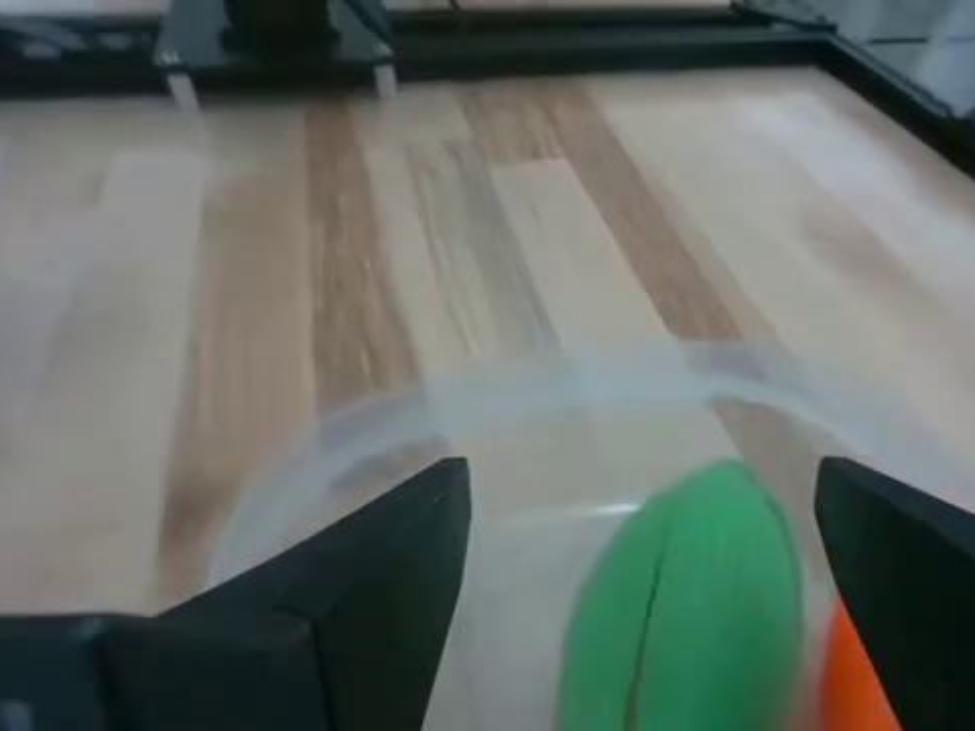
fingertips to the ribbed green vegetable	right 1.0 centimeters, down 3.7 centimeters, forward 1.0 centimeters
